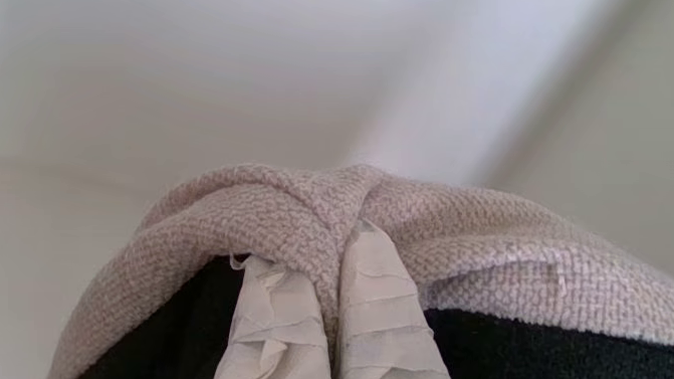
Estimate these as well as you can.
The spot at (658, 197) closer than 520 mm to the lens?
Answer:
No
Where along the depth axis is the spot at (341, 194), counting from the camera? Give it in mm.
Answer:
Approx. 126 mm
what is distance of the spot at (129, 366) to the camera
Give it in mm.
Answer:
Approx. 119 mm
